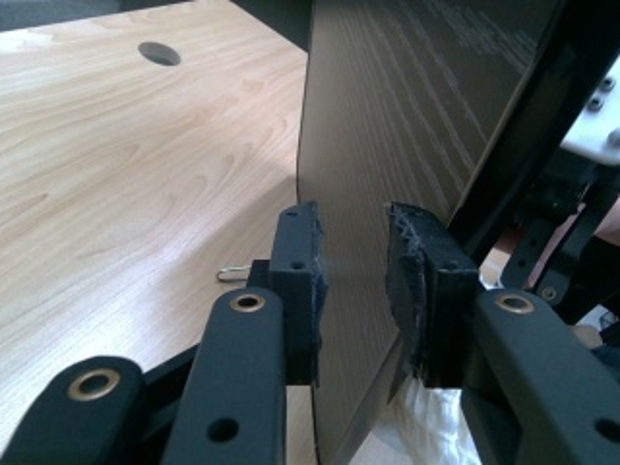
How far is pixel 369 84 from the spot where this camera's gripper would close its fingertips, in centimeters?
9.9

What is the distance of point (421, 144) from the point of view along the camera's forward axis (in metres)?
0.110

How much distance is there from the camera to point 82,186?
33.2cm

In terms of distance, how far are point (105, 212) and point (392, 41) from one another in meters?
0.263

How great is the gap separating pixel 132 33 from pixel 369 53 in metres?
0.431

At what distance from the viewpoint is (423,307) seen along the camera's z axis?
0.081 meters

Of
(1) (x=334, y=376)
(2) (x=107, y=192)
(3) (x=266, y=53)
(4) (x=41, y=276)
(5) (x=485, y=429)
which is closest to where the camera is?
(5) (x=485, y=429)

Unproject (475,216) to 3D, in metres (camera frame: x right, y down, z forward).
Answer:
(0.034, -0.003, 0.086)

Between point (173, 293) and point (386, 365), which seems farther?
point (173, 293)

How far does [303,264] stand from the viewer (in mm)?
81

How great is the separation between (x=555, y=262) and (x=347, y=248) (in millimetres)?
92

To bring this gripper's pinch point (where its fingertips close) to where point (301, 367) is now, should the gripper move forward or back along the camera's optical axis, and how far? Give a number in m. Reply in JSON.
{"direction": "back", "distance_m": 0.031}

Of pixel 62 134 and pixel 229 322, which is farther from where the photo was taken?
pixel 62 134

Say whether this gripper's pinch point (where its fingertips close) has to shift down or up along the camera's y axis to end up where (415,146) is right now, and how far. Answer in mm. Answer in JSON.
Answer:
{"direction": "up", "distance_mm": 26}

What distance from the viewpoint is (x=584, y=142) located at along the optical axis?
125 mm

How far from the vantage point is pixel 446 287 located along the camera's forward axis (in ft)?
0.249

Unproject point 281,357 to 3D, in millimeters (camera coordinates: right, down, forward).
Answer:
(-4, 18, 62)

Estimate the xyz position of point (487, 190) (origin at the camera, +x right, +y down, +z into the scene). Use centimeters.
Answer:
(3.5, -0.8, 8.1)

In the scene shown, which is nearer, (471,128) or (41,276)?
(471,128)

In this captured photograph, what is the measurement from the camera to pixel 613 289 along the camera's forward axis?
1.885 ft

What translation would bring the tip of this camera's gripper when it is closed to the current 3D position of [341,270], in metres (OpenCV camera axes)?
(0.007, 0.018, 0.111)

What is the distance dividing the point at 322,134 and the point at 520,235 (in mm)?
151

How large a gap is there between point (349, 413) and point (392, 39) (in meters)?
0.159

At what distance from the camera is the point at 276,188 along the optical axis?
0.428 meters

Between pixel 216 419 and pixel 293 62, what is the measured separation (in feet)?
2.116

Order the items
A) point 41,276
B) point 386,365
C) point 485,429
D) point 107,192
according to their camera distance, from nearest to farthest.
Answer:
point 485,429 < point 386,365 < point 41,276 < point 107,192

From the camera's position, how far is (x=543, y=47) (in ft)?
0.207
